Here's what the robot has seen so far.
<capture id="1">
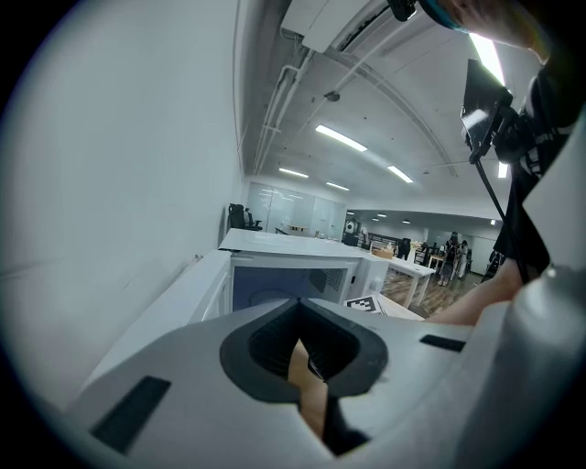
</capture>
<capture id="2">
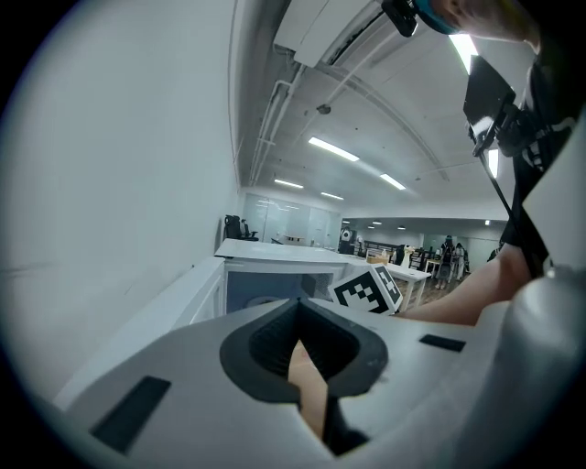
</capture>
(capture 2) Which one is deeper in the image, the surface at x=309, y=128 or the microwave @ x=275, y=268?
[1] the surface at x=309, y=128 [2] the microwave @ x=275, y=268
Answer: 1
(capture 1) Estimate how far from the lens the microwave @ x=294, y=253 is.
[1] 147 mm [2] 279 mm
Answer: 2
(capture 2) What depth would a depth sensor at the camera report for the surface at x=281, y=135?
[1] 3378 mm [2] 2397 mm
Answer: 1
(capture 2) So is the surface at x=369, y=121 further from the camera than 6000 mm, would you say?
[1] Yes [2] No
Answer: 2
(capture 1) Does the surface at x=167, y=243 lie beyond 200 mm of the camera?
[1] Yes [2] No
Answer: 1
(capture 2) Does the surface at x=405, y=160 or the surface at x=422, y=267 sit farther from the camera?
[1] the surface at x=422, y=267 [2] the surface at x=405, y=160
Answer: 1
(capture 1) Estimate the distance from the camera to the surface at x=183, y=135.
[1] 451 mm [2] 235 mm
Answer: 1
